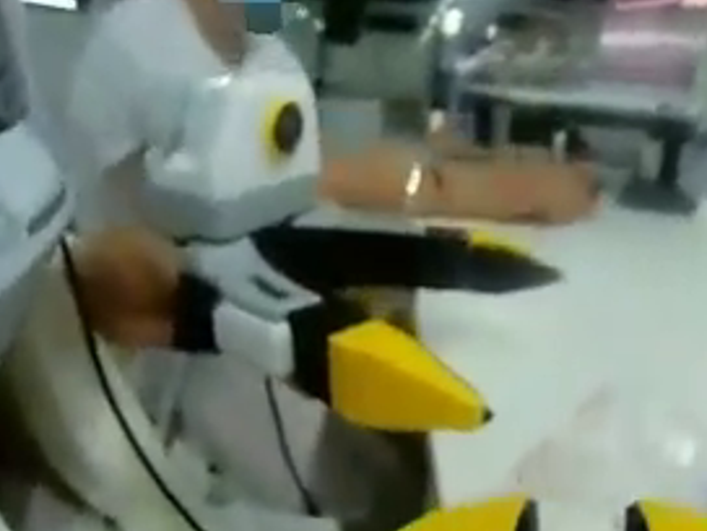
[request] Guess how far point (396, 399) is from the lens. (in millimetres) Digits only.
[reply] 169
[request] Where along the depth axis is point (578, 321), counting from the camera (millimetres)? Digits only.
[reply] 296
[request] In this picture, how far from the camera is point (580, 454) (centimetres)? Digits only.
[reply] 18.0
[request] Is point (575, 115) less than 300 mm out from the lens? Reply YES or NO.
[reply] NO
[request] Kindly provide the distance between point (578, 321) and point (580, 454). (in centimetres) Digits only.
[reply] 13.1
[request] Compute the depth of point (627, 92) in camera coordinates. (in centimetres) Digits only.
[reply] 73.6
